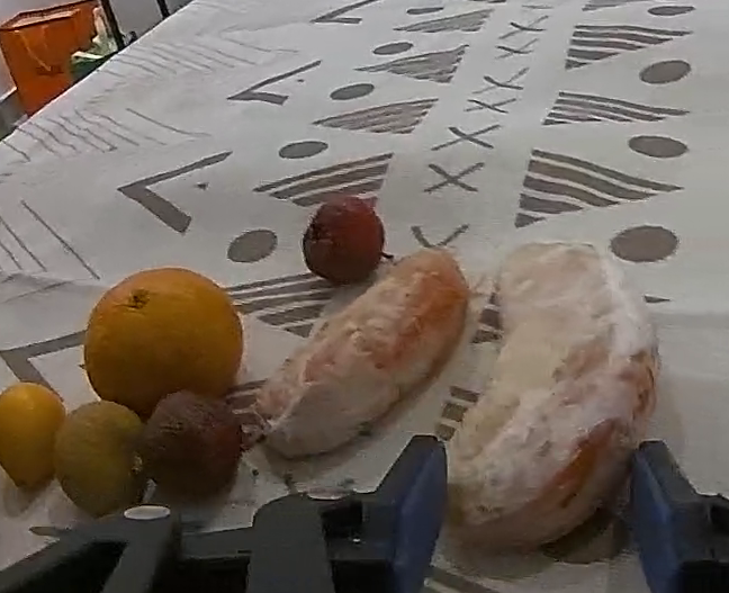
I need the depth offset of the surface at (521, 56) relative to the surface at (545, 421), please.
0.185 m

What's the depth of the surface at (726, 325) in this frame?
0.189 m

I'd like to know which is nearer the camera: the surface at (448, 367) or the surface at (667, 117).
the surface at (448, 367)

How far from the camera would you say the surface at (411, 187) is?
0.268 m

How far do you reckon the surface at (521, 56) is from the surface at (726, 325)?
0.171 m

